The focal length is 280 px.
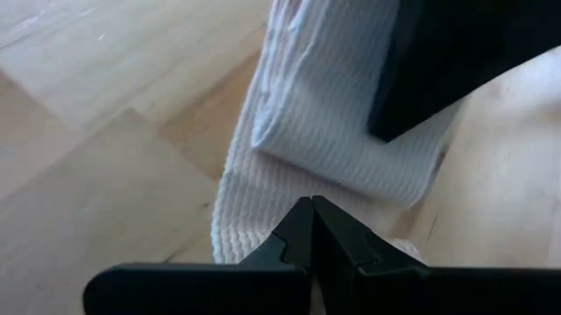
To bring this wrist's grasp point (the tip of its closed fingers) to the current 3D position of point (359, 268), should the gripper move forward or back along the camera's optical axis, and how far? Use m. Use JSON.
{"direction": "back", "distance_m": 0.052}

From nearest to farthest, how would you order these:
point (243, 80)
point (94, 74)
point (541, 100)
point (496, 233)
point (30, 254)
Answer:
point (30, 254)
point (94, 74)
point (243, 80)
point (496, 233)
point (541, 100)

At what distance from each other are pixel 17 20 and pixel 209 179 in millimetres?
91

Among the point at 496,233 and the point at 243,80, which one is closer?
the point at 243,80

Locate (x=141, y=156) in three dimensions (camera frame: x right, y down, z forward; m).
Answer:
(-0.052, -0.001, 0.105)

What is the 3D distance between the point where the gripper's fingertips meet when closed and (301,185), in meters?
0.013

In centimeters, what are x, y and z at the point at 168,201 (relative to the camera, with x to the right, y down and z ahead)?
(-4.2, 1.5, 10.4)

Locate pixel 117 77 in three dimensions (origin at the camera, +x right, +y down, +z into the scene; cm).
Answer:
(-6.5, -3.2, 11.1)

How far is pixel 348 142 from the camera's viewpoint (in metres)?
0.118

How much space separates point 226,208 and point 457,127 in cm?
15.7

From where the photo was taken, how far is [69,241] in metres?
0.089

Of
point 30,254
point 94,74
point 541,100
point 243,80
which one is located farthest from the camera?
point 541,100

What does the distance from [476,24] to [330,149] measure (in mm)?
62

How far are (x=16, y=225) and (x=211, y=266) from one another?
88 mm

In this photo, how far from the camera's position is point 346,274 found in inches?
2.55

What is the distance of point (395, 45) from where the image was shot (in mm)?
104

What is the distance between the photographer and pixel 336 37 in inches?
4.48

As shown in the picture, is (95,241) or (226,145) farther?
(226,145)

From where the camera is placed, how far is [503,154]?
7.53 inches

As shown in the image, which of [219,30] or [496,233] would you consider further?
[496,233]

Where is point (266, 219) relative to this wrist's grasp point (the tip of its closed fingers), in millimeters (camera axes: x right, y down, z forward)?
(-17, 4, 2)

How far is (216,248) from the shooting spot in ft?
0.337

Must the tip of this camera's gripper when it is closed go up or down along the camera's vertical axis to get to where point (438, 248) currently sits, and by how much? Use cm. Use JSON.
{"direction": "down", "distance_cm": 2.6}

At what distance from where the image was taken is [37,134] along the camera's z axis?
95 millimetres

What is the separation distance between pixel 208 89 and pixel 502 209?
0.608ft

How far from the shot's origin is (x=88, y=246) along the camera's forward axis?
91 mm
